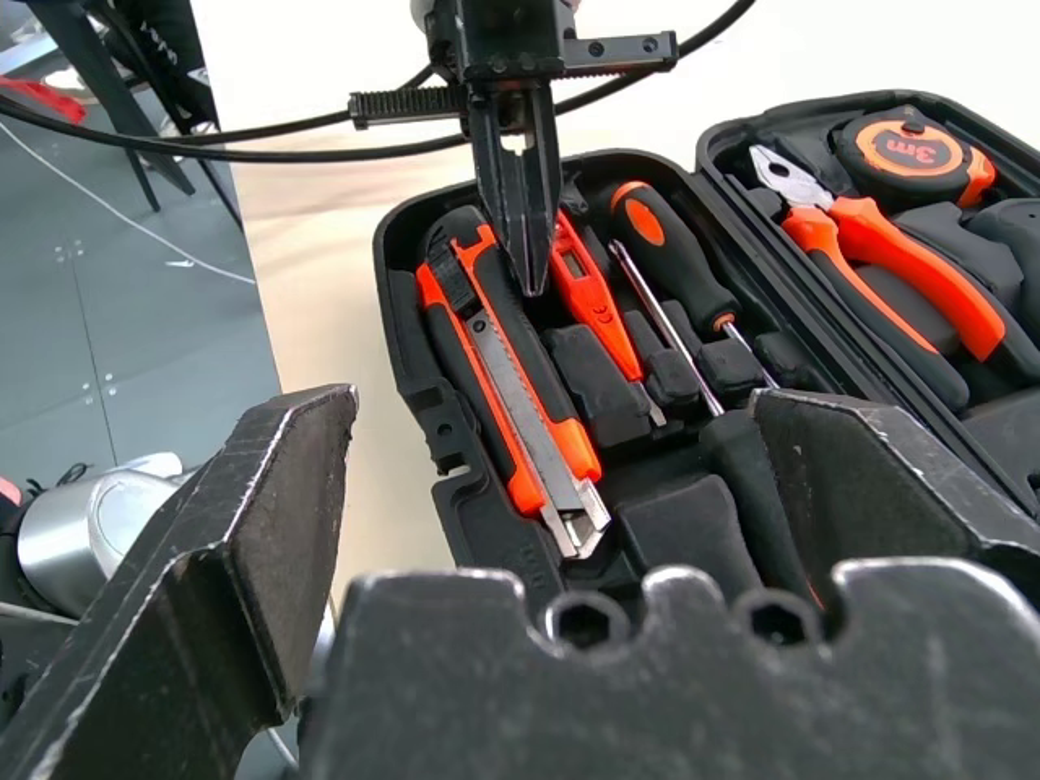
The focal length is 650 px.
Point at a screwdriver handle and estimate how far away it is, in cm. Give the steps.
Pixel: (652, 231)
Edges: (648, 275), (696, 239)
Apparent size = √((696 − 648)² + (275 − 239)²) = 60 px
Real size ≈ 2.4 cm
Distance from the camera = focal length × real size ÷ apparent size = 650 × 2.4 ÷ 60 = 26.0 cm
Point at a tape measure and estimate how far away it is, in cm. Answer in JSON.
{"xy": [901, 155], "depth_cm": 28.1}
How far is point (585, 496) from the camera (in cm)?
19.8
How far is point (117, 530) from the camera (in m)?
0.35
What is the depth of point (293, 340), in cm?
26.9
